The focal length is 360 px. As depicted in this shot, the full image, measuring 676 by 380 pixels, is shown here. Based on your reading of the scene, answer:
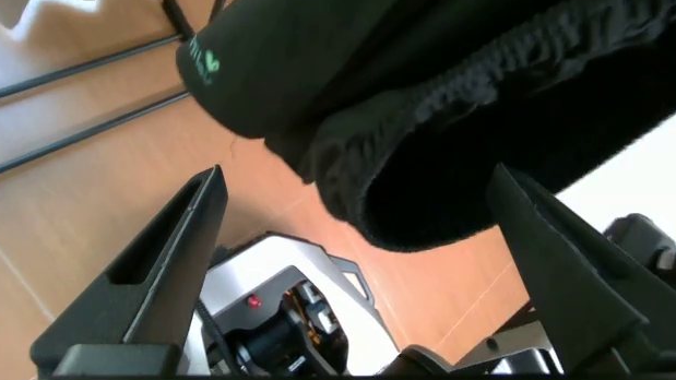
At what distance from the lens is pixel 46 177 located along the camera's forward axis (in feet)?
3.03

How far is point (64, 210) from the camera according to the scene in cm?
93.9

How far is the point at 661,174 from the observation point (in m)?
1.33

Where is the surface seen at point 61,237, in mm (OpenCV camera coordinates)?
(-730, 126, 931)

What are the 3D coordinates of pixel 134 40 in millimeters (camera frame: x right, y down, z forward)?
(-598, -440, 1044)

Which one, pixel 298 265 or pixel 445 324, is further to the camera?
pixel 445 324

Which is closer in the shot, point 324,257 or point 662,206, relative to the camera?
point 324,257

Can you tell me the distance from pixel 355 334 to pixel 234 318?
336 millimetres

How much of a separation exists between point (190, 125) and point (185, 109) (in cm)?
4.9

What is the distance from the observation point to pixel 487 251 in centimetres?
170.7

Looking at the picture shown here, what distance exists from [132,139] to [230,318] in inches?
23.19

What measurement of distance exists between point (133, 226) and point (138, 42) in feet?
1.78

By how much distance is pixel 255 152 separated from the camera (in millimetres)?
1199

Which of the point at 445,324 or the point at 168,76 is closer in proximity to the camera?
the point at 168,76

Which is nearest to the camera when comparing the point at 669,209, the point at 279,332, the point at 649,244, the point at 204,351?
the point at 649,244

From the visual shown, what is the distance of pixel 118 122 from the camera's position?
100.3 cm

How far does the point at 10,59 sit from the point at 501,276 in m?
1.98

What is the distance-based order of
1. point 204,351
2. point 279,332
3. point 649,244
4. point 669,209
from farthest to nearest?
point 669,209 > point 279,332 > point 204,351 > point 649,244

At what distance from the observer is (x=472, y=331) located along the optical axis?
1.62 metres

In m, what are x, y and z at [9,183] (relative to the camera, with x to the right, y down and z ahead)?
(-0.827, -0.015, 0.886)

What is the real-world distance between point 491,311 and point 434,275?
41.0 cm

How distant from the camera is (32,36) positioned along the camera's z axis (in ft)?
3.04

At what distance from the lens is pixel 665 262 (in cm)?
40.6
